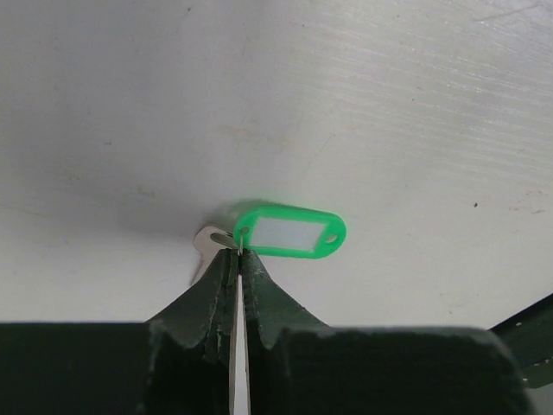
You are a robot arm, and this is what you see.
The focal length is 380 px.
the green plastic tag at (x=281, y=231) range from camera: 15.5cm.
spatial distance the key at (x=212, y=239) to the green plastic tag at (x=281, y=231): 2.8cm.
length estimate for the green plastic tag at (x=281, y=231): 4.7cm.
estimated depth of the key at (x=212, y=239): 15.5cm.
